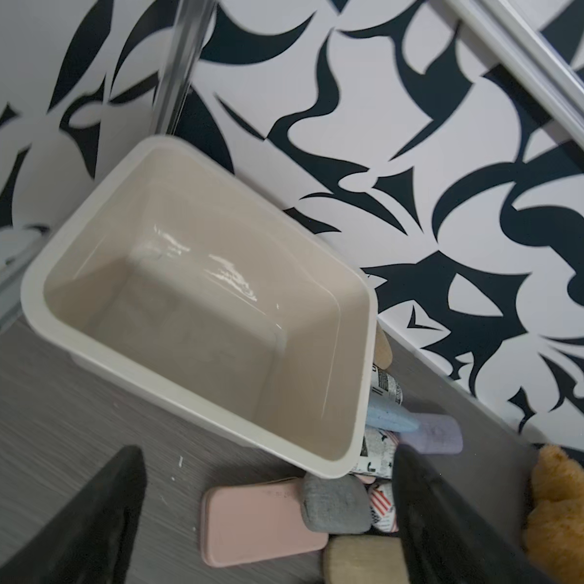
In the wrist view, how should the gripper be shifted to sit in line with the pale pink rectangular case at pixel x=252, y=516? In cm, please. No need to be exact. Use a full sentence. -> The lateral and vertical move bringing the gripper in line with the pale pink rectangular case at pixel x=252, y=516 is 1 cm to the left and 30 cm down.
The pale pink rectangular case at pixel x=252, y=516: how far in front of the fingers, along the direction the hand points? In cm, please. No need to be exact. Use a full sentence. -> The approach depth from the fingertips to the pale pink rectangular case at pixel x=252, y=516 is about 16 cm.
